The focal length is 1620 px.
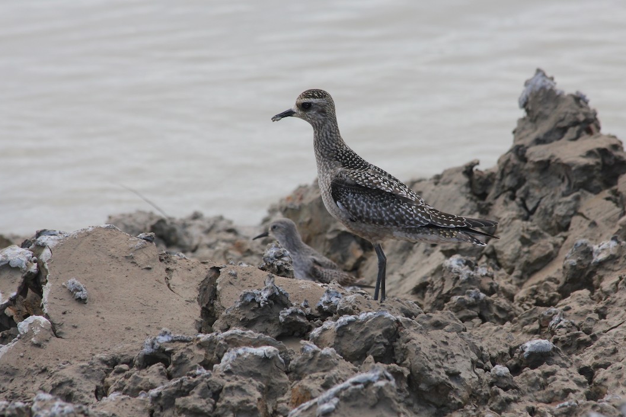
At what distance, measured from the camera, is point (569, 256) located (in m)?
13.4

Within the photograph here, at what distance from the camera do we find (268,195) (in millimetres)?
25379

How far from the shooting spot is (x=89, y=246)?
1114 cm

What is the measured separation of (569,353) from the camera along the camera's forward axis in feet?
34.7

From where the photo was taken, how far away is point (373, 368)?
8.18 m

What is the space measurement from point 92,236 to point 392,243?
269 inches

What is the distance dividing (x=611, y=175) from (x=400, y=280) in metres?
2.37

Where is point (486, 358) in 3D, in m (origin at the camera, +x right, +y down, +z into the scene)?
(1.03, 0.89, 9.64)

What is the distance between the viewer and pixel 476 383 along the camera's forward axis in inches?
349

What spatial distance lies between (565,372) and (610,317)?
1.90m

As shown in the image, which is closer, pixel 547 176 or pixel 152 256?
pixel 152 256

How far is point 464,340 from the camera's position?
9.56 meters

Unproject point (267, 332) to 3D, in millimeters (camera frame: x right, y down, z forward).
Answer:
(-275, 741, 9741)

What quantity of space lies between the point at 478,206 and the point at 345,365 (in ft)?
29.4

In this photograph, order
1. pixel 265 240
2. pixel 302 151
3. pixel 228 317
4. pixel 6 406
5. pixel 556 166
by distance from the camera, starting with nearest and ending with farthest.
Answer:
pixel 6 406 < pixel 228 317 < pixel 556 166 < pixel 265 240 < pixel 302 151

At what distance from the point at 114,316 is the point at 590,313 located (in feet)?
11.2

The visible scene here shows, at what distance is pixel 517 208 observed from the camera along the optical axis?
16.6 m

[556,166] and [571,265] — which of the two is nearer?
[571,265]

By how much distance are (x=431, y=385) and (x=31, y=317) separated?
2.59 m

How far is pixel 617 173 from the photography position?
639 inches

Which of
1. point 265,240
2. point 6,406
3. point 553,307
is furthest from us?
point 265,240

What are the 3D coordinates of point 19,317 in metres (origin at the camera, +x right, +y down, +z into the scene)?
(-1.84, 0.68, 10.19)

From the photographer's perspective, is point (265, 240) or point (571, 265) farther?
point (265, 240)
